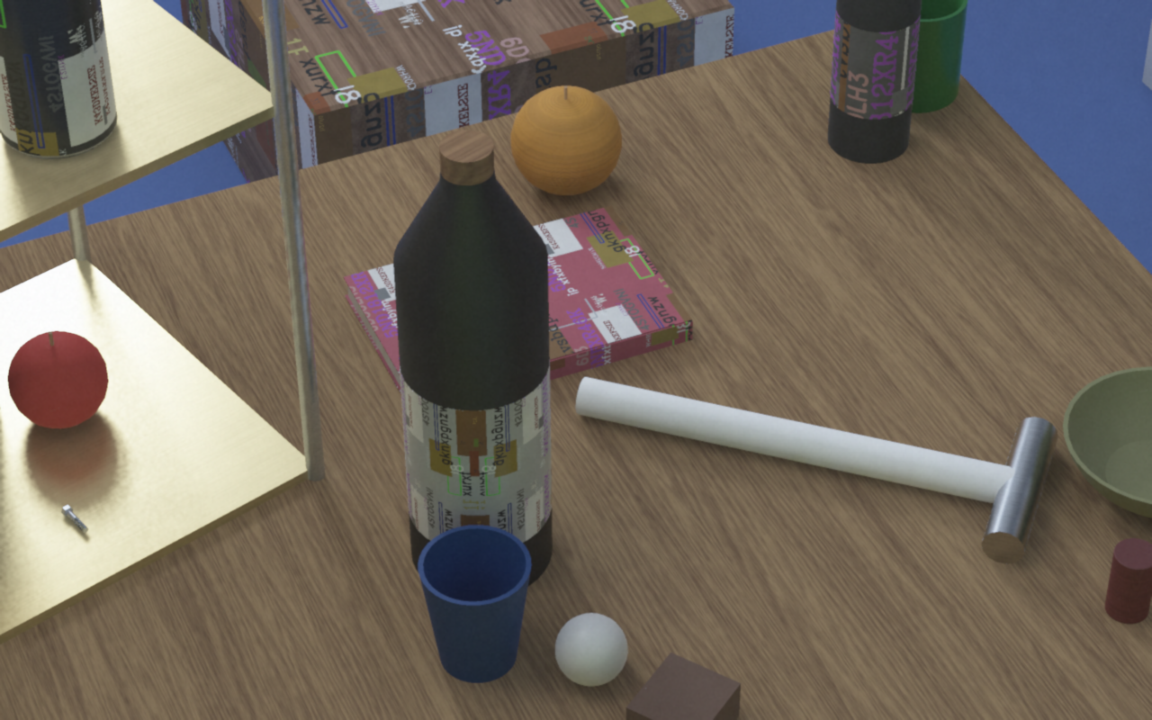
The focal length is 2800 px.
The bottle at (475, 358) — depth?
5.2 feet
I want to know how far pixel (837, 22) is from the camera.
6.5 feet
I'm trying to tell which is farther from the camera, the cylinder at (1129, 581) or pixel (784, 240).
pixel (784, 240)
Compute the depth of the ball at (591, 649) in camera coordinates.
5.3 feet
